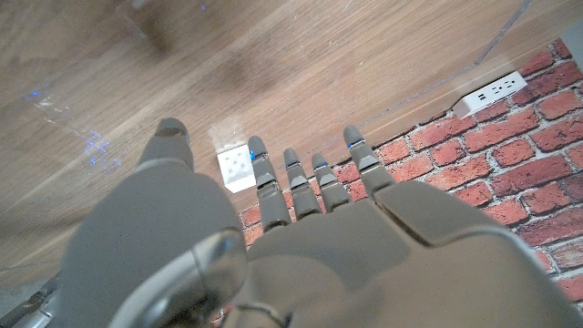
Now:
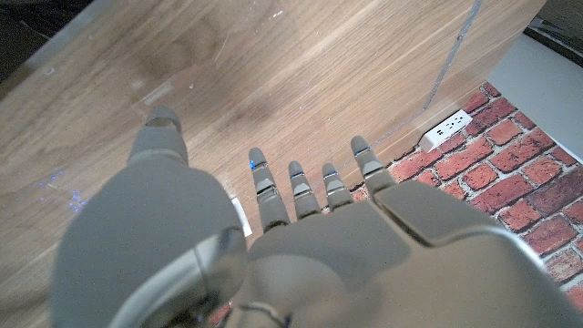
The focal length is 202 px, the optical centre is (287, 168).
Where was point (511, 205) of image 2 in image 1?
[539, 187]
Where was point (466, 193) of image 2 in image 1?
[492, 169]
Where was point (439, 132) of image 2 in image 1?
[481, 97]
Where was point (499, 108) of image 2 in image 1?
[563, 75]
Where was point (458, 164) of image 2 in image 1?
[492, 136]
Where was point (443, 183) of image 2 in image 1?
[468, 155]
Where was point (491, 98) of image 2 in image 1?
[557, 61]
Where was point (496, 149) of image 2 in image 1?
[543, 124]
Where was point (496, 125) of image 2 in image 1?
[552, 95]
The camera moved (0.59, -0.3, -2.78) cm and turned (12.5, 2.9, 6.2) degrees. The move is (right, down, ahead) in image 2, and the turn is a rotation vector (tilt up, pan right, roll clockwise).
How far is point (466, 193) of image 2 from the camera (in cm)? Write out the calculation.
Same point in image 1: (492, 169)
Lens distortion: small
With the camera's turn undone = (492, 169) rotated by (-12.5, -2.9, -6.2) degrees = (476, 191)
Parallax in x = 476 - 466 = 10 px
Pixels from centre = 476 - 287 = 189 px
Depth = (focal length * move right - pixels from centre * move ahead) / parallax = (202 * 0.59 - 189 * (-2.78)) / 10 = (119.18 - (-525.42)) / 10 = 644.6 / 10 = 64.5 cm
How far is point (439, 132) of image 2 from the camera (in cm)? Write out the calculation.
Same point in image 1: (481, 97)
Lens distortion: small
With the camera's turn undone = (481, 97) rotated by (-12.5, -2.9, -6.2) degrees = (446, 128)
Parallax in x = 446 - 439 = 7 px, too small to triangulate
Estimated depth ~ 65.0 cm
